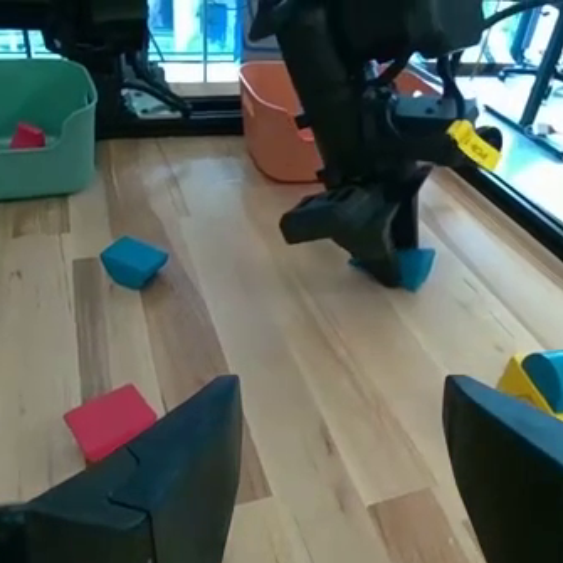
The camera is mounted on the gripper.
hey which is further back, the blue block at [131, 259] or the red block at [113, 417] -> the blue block
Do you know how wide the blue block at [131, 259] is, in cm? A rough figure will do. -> 4 centimeters
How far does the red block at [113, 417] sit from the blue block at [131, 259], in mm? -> 141 millimeters
